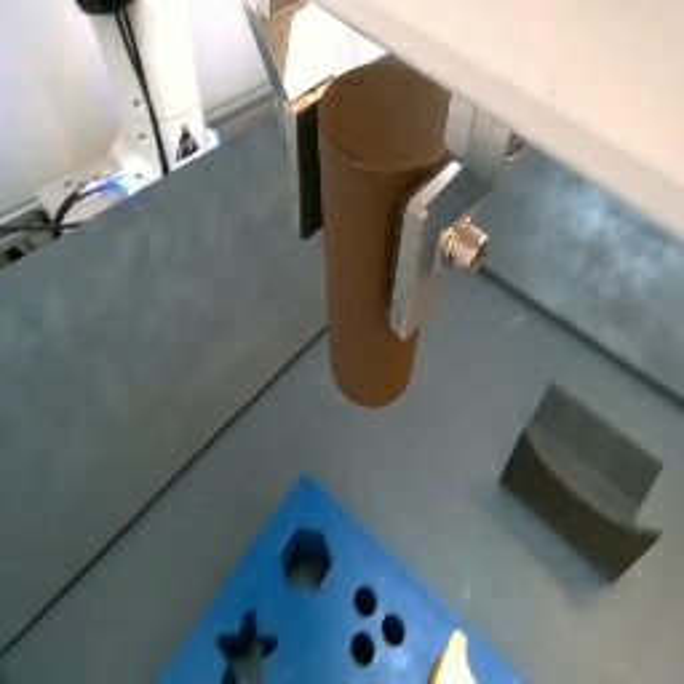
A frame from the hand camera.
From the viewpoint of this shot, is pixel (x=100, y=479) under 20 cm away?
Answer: no
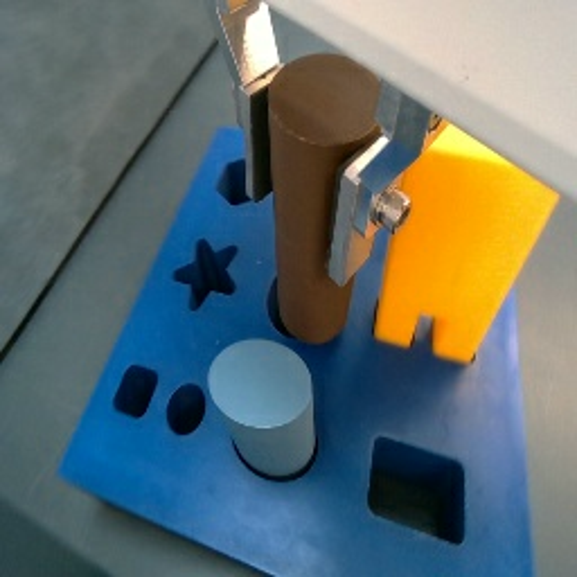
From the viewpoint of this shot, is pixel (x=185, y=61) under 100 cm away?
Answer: yes
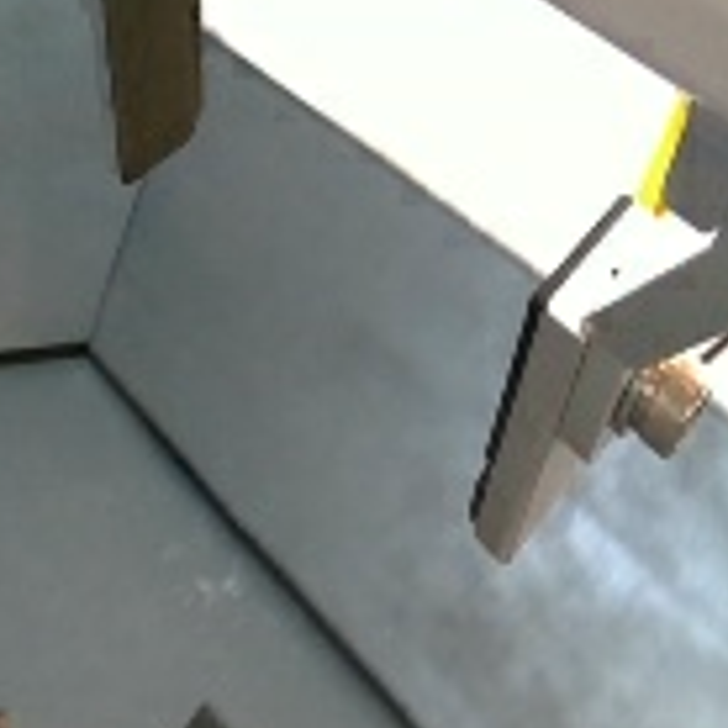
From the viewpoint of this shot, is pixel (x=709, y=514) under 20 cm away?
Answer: no
